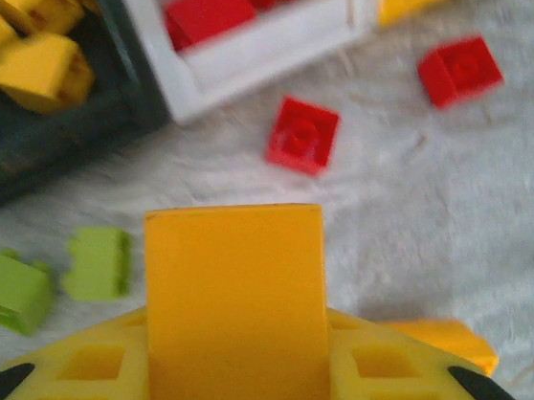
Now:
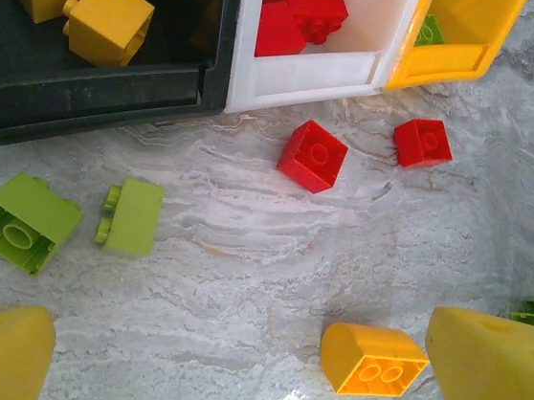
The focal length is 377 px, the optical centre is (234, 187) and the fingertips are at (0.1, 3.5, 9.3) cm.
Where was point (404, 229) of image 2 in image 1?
[456, 186]
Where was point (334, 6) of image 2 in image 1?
out of view
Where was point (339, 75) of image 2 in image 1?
[304, 31]
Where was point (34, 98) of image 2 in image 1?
out of view
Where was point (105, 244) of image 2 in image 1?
[72, 298]
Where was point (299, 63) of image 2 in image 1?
[242, 40]
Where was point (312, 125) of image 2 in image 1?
[287, 102]
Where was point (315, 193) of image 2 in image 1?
[317, 177]
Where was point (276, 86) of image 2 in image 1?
[223, 74]
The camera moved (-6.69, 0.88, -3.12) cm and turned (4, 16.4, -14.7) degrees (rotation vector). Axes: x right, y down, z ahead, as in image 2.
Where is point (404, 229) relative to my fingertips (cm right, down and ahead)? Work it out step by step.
Match in image 1: (456, 186)
Lens distortion: small
Corrected for the turn = (456, 186) rotated by (-4, -16.4, 14.7) degrees = (321, 249)
Shift in x = 321 - 404 = -83 px
Pixels from centre = 321 - 234 = 87 px
Depth = (focal length · move right - pixels from centre · move ahead) / shift = (377 · (-6.69) - 87 · (-3.12)) / (-83) = (-2522.13 - (-271.44)) / (-83) = -2250.69 / (-83) = 27.1 cm
Right of the camera = (x - centre x) · depth / focal length = (404 - 234) · 27.1 / 377 = 12.2 cm
Down from the camera = (y - centre y) · depth / focal length = (229 - 187) · 27.1 / 377 = 3.0 cm
Offset = (right, down, depth) - fingertips = (12.2, 3.0, 27.1) - (0.1, 3.5, 9.3) = (12.1, -0.5, 17.8) cm
Between the fingers? no
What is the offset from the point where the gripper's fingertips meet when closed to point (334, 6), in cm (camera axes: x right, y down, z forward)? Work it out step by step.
Match in image 1: out of view, so can't triangulate
Depth by eye ≈ 24.6 cm
Right of the camera = (x - centre x) · depth / focal length = (334 - 234) · 24.6 / 377 = 6.5 cm
Down from the camera = (y - centre y) · depth / focal length = (6 - 187) · 24.6 / 377 = -11.8 cm
Offset = (right, down, depth) - fingertips = (6.5, -11.8, 24.6) - (0.1, 3.5, 9.3) = (6.4, -15.3, 15.3) cm
Between the fingers? no
